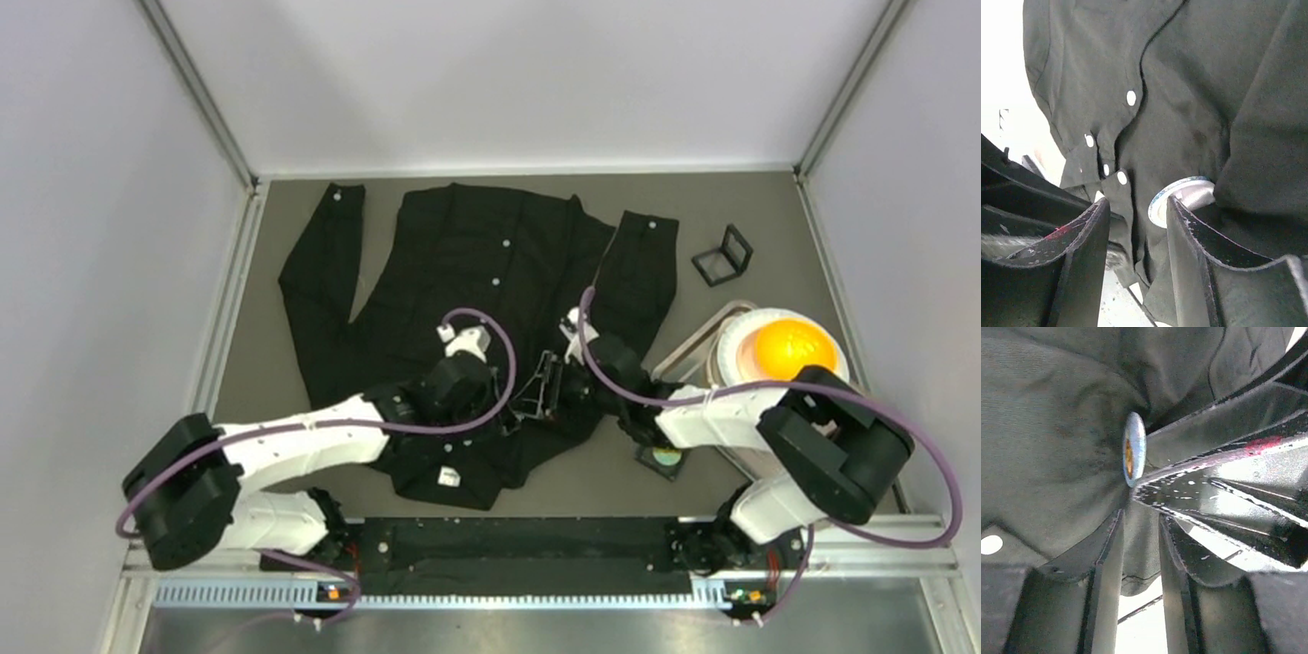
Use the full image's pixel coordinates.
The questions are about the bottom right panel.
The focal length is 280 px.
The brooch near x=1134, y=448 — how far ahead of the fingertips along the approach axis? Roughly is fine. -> 4 cm
